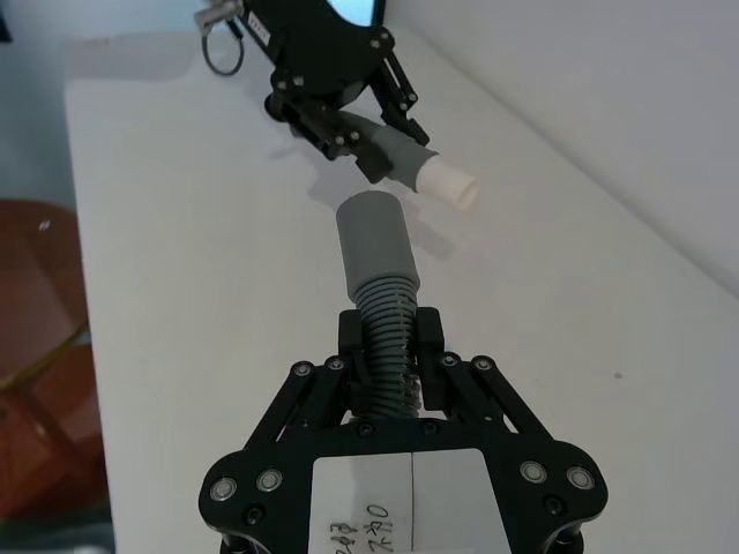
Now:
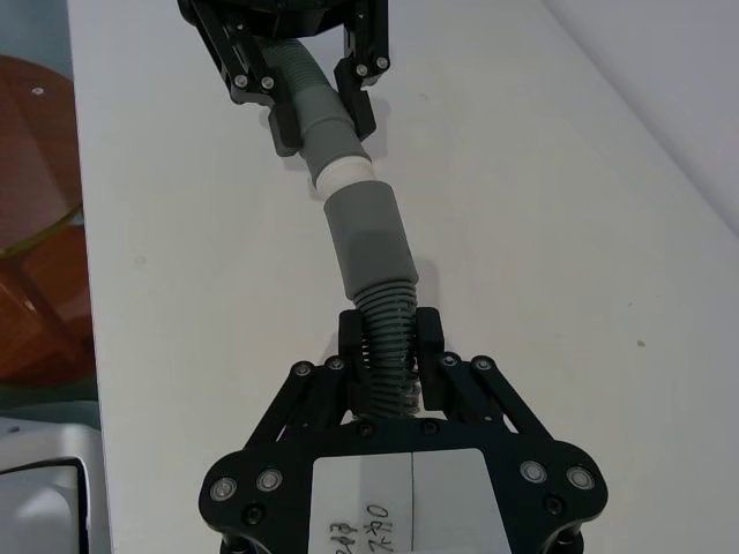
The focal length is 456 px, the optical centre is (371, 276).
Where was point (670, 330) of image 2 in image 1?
[621, 363]
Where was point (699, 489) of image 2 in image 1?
[681, 512]
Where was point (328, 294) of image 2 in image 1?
hidden
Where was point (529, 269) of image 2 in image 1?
[482, 331]
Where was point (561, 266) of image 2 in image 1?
[511, 322]
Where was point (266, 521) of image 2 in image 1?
on the gripper
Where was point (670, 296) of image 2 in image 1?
[614, 332]
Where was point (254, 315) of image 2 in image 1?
[234, 418]
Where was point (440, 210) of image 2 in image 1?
hidden
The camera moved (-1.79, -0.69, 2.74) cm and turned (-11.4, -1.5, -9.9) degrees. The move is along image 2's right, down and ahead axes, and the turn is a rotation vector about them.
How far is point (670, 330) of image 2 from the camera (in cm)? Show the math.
In image 1: (621, 363)
Lens distortion: small
With the camera's turn undone = (621, 363) rotated by (11.4, 1.5, 9.9) degrees = (619, 314)
Parallax in x = 619 - 670 = -51 px
Pixels from centre = 619 - 371 = 248 px
Depth = (focal length * move right - pixels from centre * move ahead) / parallax = (456 * (-1.79) - 248 * 2.74) / (-51) = (-816.24 - 679.52) / (-51) = -1495.76 / (-51) = 29.3 cm
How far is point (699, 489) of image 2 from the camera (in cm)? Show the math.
In image 1: (681, 512)
Lens distortion: small
With the camera's turn undone = (681, 512) rotated by (11.4, 1.5, 9.9) degrees = (636, 455)
Parallax in x = 636 - 699 = -63 px
Pixels from centre = 636 - 371 = 265 px
Depth = (focal length * move right - pixels from centre * move ahead) / parallax = (456 * (-1.79) - 265 * 2.74) / (-63) = (-816.24 - 726.1) / (-63) = -1542.34 / (-63) = 24.5 cm
